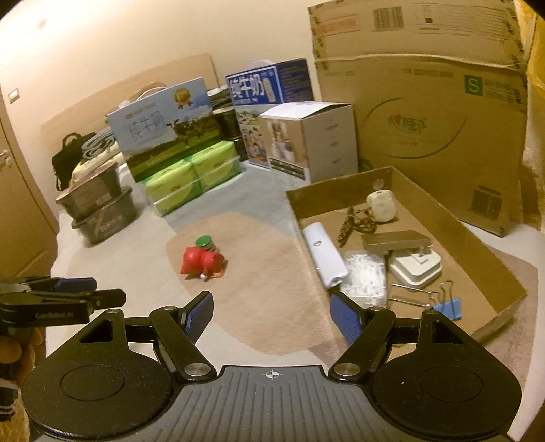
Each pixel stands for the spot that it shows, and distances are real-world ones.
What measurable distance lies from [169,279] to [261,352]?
22.4cm

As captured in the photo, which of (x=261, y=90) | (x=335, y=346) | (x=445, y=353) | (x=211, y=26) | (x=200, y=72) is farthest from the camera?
(x=200, y=72)

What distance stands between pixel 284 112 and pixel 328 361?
40.6 cm

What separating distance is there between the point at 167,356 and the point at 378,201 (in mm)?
393

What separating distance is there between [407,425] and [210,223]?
1.718 ft

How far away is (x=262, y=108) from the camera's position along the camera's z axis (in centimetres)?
55.8

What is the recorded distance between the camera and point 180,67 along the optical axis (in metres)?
1.478

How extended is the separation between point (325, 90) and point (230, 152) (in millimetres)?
313

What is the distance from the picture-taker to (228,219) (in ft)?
1.733

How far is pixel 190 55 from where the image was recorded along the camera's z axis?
149.1 cm

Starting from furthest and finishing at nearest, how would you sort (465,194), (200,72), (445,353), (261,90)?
1. (200,72)
2. (261,90)
3. (465,194)
4. (445,353)

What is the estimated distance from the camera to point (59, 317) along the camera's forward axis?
0.465ft

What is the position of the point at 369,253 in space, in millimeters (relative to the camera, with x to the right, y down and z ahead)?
(132, 25, 326)

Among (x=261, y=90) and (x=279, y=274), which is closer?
(x=279, y=274)

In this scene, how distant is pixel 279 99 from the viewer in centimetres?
49.4

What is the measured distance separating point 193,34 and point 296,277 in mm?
2002

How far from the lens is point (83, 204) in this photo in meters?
0.531

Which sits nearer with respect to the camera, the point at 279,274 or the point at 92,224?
the point at 279,274

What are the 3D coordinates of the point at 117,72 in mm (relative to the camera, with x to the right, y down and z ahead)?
(-1040, -1094, 1220)

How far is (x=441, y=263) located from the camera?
0.941 ft

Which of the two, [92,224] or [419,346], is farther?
[92,224]

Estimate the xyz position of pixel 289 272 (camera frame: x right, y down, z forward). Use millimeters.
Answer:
(26, 56, 373)

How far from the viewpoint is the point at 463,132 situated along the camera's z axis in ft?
0.915
